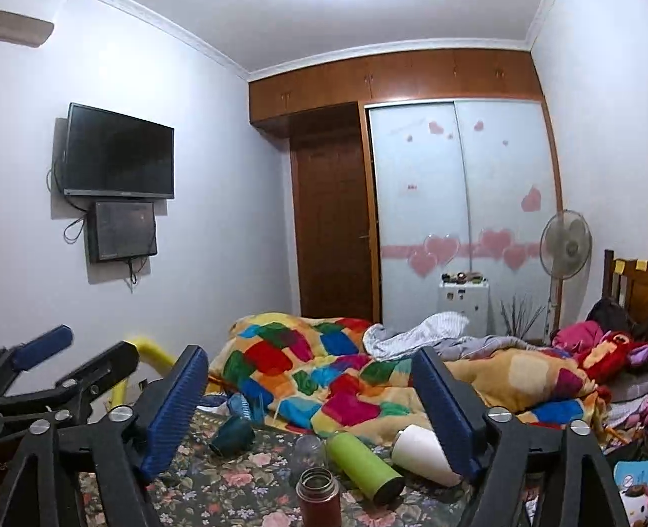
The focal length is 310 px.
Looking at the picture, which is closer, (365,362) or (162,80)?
(365,362)

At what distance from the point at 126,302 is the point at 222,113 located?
166.7 centimetres

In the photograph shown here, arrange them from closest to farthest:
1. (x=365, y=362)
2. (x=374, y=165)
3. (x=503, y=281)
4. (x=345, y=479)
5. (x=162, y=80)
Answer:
1. (x=345, y=479)
2. (x=365, y=362)
3. (x=162, y=80)
4. (x=503, y=281)
5. (x=374, y=165)

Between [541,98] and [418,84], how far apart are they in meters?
1.063

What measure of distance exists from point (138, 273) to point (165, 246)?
26.7cm

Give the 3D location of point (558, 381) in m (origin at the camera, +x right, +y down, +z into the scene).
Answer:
(0.681, 0.330, 0.655)

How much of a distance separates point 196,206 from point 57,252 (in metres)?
1.061

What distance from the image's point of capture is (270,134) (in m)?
3.011

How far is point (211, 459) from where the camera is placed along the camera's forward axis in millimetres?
533

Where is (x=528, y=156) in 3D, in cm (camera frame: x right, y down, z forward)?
(159.2, -83.3, 193.0)

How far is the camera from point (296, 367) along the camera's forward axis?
108.6 centimetres

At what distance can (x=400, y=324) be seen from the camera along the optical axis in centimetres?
241.8

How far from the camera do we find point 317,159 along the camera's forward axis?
3140mm

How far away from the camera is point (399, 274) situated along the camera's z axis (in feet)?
7.871

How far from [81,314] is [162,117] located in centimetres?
125.9

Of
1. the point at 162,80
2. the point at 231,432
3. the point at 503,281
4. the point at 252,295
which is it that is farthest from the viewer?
the point at 252,295

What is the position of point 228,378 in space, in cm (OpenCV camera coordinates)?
(-34.3, 41.9, 104.4)

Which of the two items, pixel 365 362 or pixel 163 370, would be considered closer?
pixel 365 362

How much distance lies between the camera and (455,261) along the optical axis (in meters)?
2.234

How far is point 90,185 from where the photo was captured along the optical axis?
109.7 centimetres

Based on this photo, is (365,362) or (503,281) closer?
(365,362)

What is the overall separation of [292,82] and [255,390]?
8.350 ft

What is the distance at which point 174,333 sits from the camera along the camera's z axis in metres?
1.701
